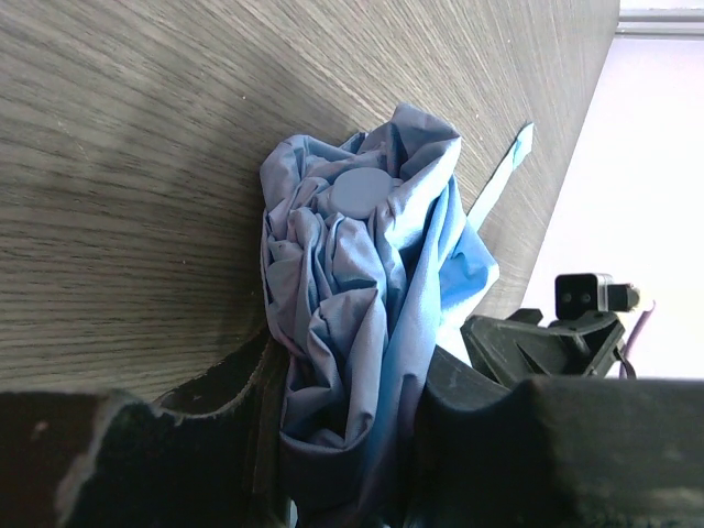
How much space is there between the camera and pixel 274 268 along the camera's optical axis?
0.346 feet

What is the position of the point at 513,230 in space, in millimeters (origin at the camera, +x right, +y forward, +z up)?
(168, 452, 38)

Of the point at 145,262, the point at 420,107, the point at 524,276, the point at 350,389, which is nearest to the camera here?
the point at 350,389

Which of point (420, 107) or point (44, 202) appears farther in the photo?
point (420, 107)

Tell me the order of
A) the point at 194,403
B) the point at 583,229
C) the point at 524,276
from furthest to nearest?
the point at 583,229 > the point at 524,276 > the point at 194,403

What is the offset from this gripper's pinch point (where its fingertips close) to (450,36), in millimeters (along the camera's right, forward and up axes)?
(52, 64, 132)

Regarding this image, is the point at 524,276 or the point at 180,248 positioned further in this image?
the point at 524,276

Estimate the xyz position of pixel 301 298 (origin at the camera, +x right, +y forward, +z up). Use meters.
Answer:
(-0.012, 0.099, -0.007)

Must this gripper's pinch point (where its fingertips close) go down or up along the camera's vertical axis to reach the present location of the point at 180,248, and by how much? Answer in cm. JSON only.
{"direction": "up", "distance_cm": 2.3}

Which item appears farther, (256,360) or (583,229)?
(583,229)

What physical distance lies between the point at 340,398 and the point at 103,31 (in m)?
0.091

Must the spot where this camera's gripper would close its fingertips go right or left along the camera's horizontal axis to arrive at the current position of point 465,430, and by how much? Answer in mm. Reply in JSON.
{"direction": "right", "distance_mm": 18}

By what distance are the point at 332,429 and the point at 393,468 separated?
1.6 cm

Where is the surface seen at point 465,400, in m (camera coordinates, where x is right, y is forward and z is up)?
(0.019, 0.072, -0.022)

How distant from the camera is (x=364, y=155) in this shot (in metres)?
0.121

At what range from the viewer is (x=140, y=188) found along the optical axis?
104 millimetres

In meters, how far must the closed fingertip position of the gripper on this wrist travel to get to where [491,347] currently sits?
0.146

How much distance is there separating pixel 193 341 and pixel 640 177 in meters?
0.711

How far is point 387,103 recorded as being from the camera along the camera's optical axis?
0.184m

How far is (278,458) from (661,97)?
0.780 m

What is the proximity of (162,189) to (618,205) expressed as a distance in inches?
27.64

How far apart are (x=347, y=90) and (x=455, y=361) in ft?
0.360

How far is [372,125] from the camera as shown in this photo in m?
0.180

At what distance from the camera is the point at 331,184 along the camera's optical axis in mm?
118

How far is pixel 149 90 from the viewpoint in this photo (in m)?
0.099

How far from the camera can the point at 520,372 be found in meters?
0.272

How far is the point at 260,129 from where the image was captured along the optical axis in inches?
5.13
